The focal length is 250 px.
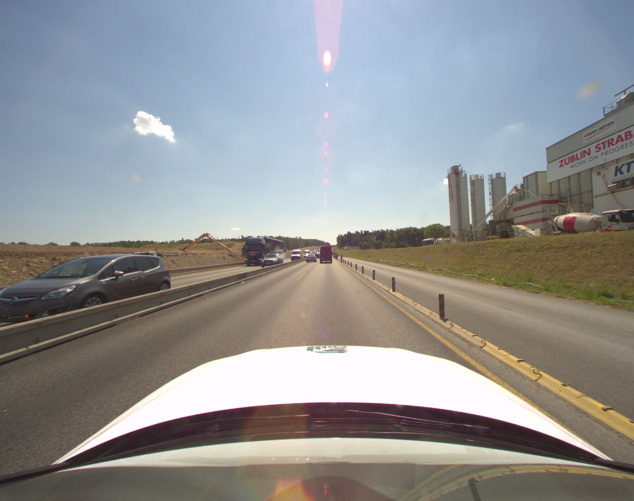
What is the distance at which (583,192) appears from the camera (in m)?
33.7

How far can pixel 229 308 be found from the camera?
278 inches

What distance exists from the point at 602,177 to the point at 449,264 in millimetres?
23003

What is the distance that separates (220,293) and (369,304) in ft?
19.8

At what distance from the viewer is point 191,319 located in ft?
19.6

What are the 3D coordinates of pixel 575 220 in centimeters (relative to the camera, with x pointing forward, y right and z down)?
(2680, 2870, -327)

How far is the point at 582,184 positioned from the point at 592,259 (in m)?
34.6

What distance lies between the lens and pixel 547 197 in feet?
119

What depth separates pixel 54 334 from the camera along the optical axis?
14.5ft

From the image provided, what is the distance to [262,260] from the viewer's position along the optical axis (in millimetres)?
34256

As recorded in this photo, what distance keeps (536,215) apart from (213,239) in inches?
2898

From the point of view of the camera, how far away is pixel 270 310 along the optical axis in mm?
6728

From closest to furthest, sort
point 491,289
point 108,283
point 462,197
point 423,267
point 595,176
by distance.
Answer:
point 108,283 → point 491,289 → point 423,267 → point 595,176 → point 462,197

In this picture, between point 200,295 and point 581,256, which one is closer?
point 200,295

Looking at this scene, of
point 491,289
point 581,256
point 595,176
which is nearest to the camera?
point 491,289

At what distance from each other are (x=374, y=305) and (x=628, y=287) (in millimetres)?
9841

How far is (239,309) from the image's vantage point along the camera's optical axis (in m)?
7.04

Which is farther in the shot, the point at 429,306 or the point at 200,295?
the point at 200,295

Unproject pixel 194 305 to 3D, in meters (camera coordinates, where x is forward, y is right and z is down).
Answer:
(7.70, -3.73, 1.65)

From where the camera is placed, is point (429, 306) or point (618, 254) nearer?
point (429, 306)

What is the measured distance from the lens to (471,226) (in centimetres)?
5497

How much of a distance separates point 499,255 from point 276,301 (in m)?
17.8

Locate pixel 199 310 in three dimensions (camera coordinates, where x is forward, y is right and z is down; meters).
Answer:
(6.88, -3.22, 1.64)
